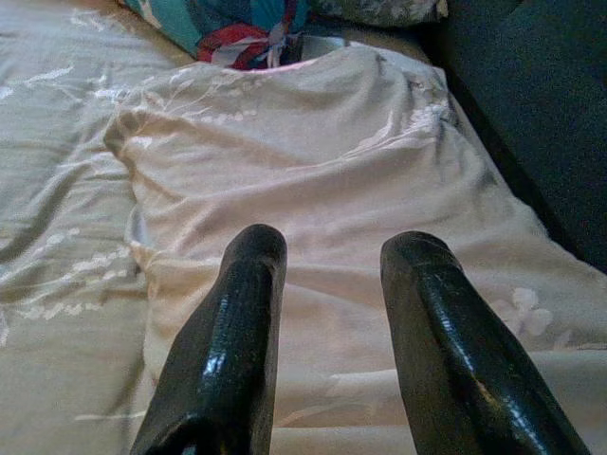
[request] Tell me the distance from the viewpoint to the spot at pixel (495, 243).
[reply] 0.312 m.
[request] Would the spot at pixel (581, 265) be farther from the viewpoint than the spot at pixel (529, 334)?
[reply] Yes.
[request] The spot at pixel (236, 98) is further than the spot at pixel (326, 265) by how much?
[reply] 0.141 m.
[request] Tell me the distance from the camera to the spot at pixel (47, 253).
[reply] 0.389 m.
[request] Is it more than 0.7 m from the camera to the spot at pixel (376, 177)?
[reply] No.
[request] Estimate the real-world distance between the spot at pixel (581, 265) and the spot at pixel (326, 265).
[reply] 0.209 m.
